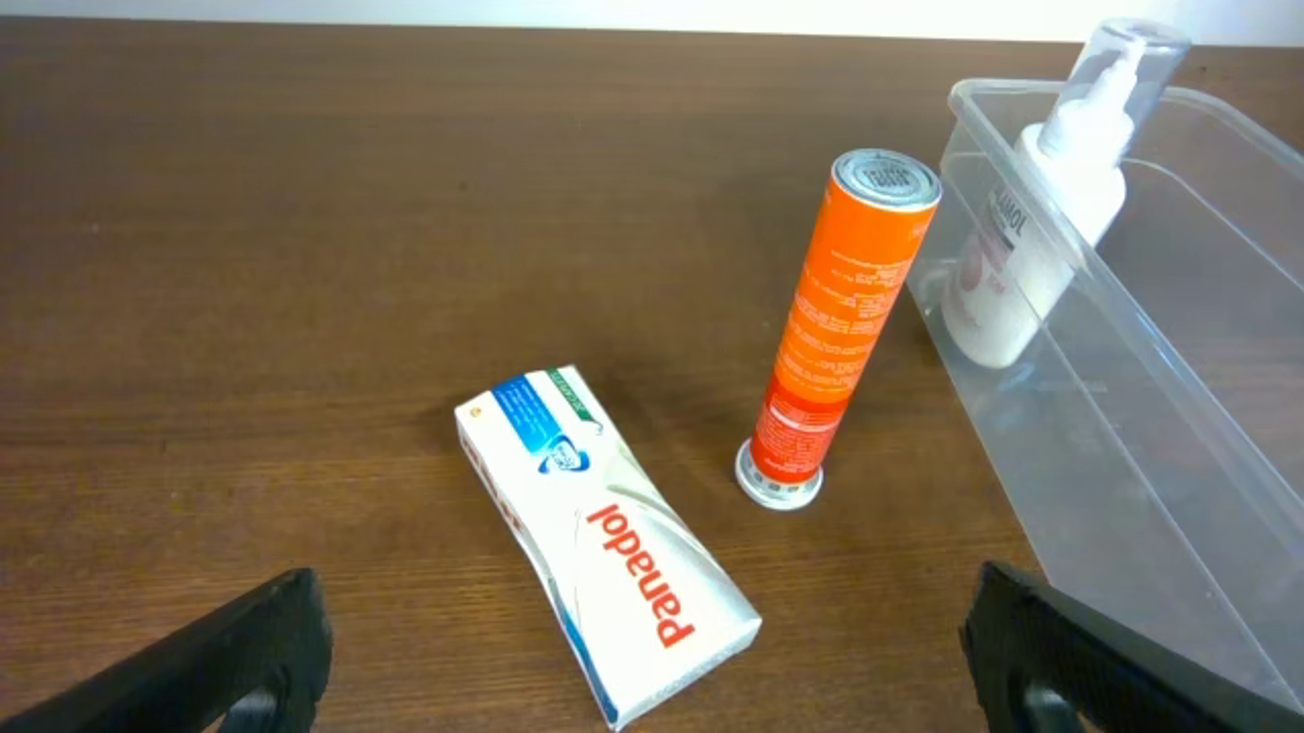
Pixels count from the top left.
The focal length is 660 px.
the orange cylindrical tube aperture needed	26 millimeters
